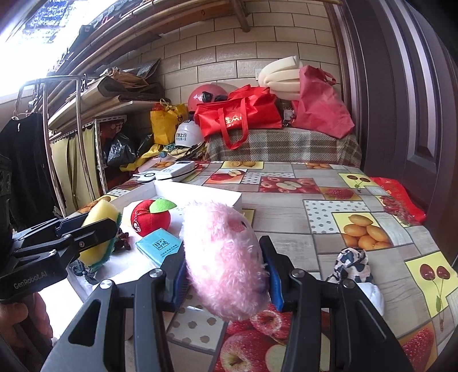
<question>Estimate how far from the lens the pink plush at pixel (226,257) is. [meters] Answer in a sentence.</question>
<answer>Along the camera's viewing axis, the pink plush at pixel (226,257) is 0.078 m out.</answer>
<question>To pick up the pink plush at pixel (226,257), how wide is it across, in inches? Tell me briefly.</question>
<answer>The pink plush at pixel (226,257) is roughly 1.6 in across.</answer>
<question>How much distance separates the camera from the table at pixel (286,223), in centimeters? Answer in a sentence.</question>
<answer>The distance between the lens and the table at pixel (286,223) is 30.2 cm.</answer>
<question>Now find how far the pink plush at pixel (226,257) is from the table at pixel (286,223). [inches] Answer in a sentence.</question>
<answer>The distance separating the table at pixel (286,223) and the pink plush at pixel (226,257) is roughly 9.8 in.</answer>
